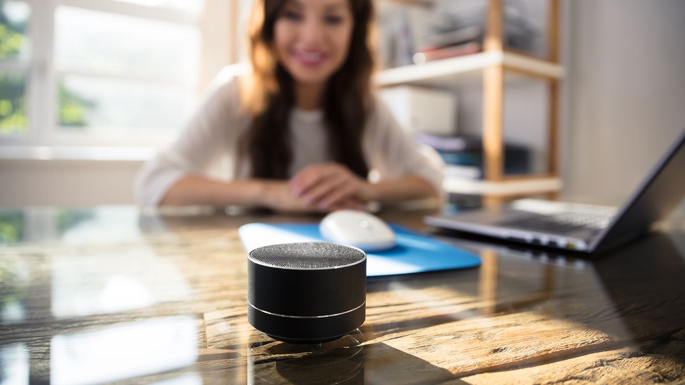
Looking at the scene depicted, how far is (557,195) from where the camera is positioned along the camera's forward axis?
183 cm

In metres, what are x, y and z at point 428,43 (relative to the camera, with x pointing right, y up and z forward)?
(0.37, 0.64, 1.95)

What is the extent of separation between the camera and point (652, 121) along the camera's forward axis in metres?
1.63

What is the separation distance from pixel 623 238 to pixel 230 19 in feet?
7.93

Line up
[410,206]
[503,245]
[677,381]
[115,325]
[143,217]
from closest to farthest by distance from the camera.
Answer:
[677,381], [115,325], [503,245], [143,217], [410,206]

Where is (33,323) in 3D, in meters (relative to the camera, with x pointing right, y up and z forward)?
(-0.19, -0.08, 0.29)

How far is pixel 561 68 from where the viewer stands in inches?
70.6

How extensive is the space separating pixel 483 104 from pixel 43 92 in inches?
83.6

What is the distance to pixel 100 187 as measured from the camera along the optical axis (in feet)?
7.23

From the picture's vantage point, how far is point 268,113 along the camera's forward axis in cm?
125

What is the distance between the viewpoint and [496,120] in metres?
1.64

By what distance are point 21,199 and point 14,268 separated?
78.1 inches

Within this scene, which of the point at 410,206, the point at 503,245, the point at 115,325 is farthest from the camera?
the point at 410,206

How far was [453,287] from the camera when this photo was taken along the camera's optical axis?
0.39 metres

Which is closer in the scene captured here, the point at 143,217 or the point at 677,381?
the point at 677,381

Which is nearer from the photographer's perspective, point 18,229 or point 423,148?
point 18,229

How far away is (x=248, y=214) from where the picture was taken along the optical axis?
847 millimetres

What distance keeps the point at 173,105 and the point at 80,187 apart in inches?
28.1

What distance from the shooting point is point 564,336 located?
279 millimetres

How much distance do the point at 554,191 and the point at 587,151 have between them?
196mm

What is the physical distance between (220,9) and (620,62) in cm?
198

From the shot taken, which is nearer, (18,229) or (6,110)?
(18,229)

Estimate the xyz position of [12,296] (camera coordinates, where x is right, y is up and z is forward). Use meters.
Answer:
(-0.25, -0.08, 0.34)
